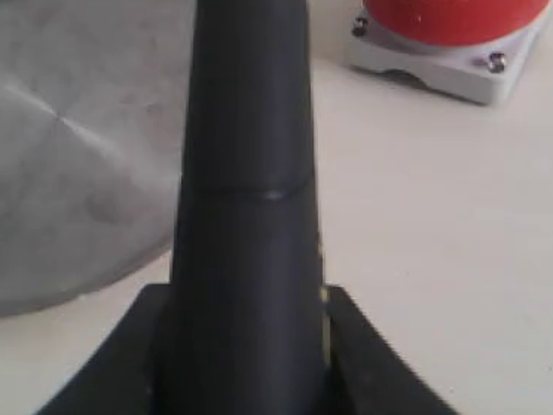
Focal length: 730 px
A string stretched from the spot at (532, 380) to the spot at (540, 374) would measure 0.004 m.
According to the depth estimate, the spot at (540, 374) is 0.297 m from the camera.
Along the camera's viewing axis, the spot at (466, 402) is 0.296 m out.
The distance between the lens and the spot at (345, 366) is 0.088 m.
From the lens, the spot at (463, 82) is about 0.359 m away.
